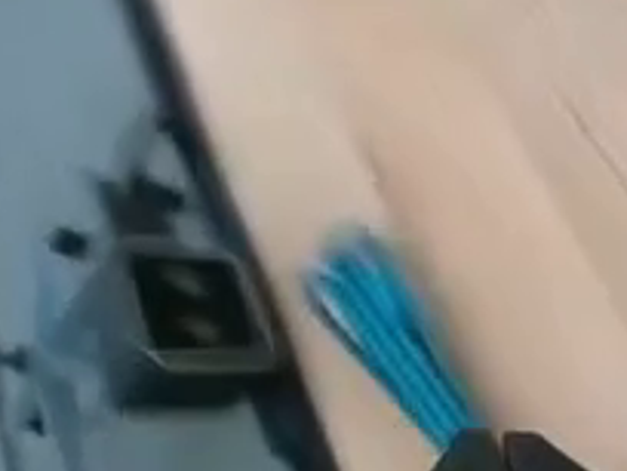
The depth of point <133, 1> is 42cm.
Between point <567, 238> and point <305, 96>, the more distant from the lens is point <305, 96>.
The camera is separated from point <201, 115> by 37cm.
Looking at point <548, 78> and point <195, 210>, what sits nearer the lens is point <548, 78>.
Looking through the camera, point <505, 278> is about 25cm away.
